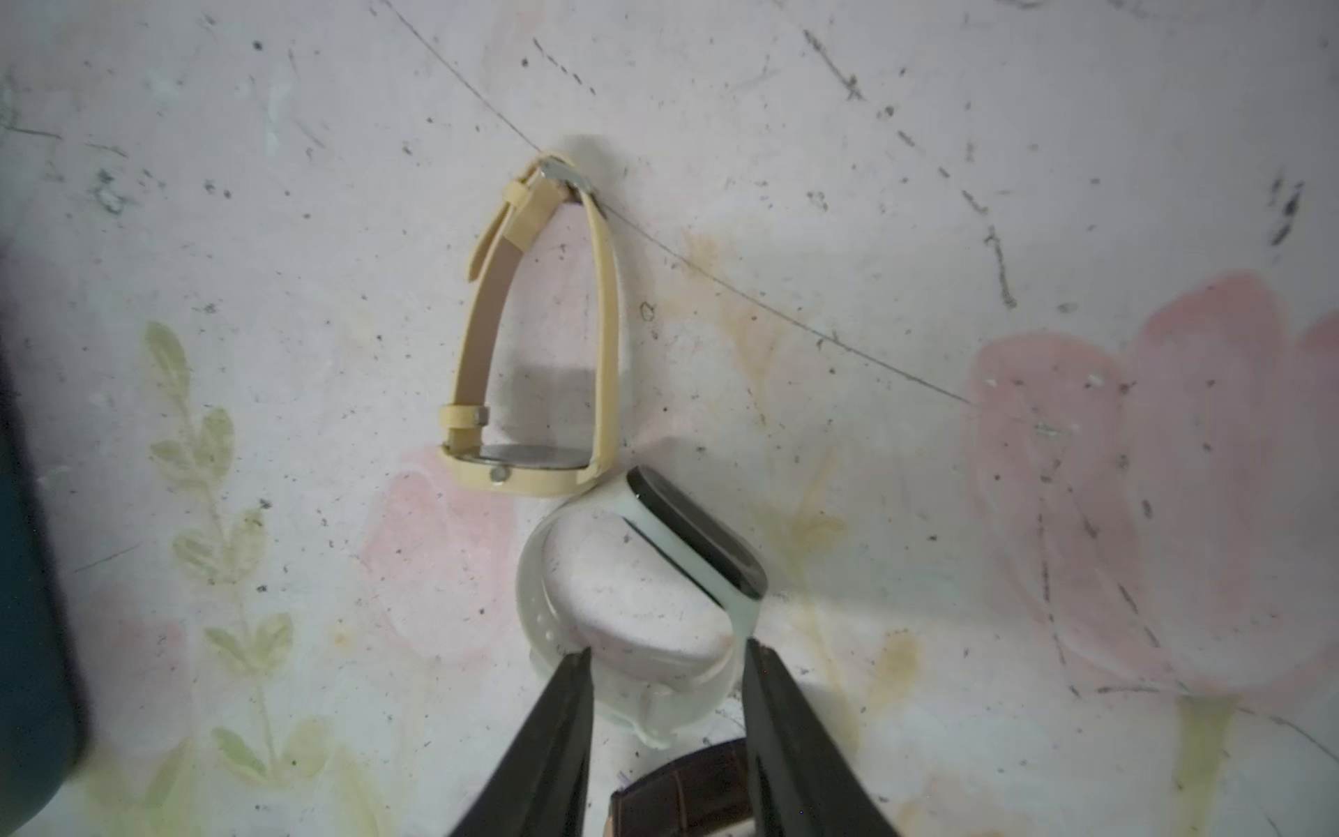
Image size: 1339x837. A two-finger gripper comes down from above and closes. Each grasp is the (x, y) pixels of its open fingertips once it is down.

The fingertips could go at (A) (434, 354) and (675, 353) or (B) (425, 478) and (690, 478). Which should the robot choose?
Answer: A

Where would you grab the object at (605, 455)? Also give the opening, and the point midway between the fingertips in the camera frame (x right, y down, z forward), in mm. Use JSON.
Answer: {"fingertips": [[440, 311], [668, 334]], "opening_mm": 63, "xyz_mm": [-30, -21, 125]}

